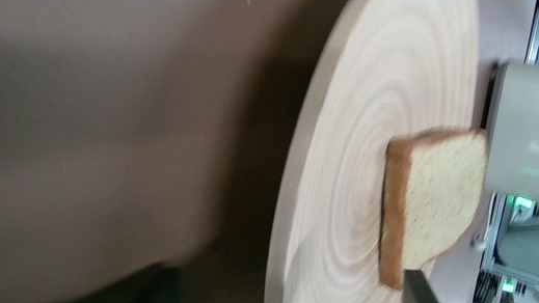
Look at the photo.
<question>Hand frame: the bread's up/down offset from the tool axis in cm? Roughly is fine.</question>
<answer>up 2 cm</answer>
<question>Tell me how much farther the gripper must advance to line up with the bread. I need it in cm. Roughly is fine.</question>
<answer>roughly 14 cm</answer>
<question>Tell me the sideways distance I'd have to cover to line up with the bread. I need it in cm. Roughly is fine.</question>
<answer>right 10 cm</answer>
